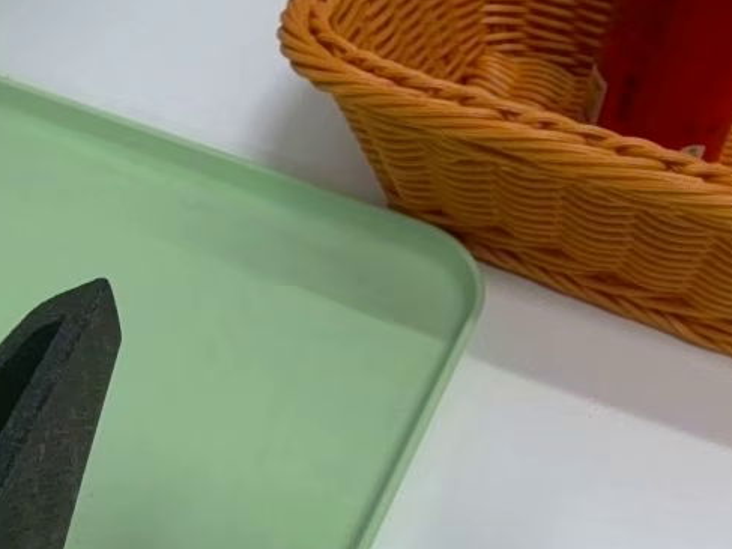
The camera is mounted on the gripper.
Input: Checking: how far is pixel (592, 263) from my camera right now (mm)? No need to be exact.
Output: 330 millimetres.
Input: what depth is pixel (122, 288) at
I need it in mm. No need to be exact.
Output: 335 millimetres.
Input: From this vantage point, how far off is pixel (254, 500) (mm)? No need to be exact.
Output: 280 millimetres.
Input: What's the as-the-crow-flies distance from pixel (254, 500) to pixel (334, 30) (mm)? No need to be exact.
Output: 144 millimetres.
